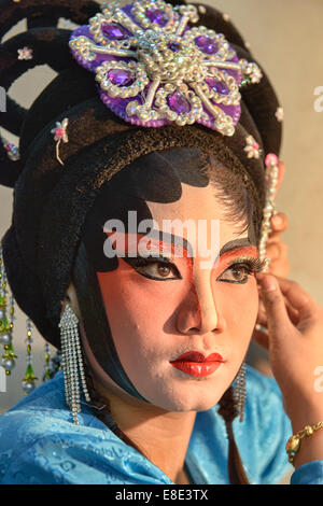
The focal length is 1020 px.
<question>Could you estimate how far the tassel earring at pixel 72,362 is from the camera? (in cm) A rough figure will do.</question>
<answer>approx. 78cm</answer>
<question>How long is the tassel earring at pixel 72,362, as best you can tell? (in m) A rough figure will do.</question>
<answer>approx. 0.09m</answer>
